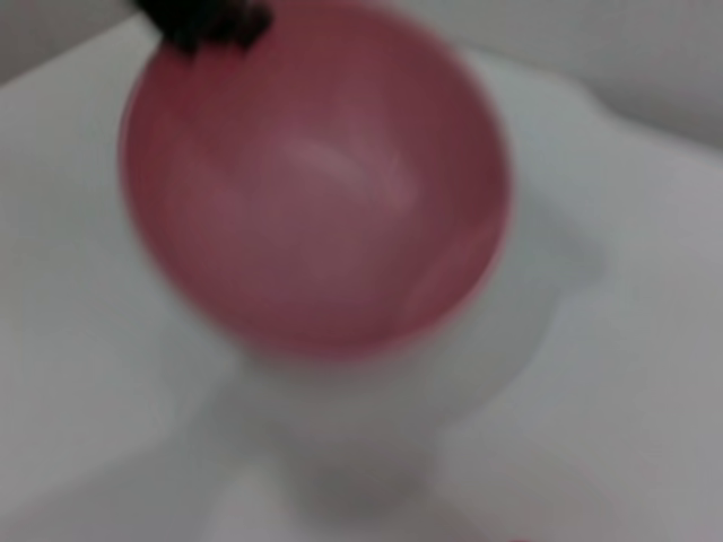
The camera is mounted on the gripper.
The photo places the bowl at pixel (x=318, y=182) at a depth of 0.339 meters.
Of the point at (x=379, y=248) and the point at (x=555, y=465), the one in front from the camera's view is the point at (x=555, y=465).
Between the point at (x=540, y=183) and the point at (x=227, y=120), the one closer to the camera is the point at (x=227, y=120).
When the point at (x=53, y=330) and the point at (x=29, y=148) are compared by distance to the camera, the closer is the point at (x=53, y=330).
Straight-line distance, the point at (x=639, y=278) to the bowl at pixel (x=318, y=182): 0.163 meters.
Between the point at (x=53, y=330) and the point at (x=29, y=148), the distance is 0.182 meters.
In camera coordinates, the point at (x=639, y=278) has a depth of 0.331 meters.
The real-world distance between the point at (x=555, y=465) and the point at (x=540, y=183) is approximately 0.173 meters.
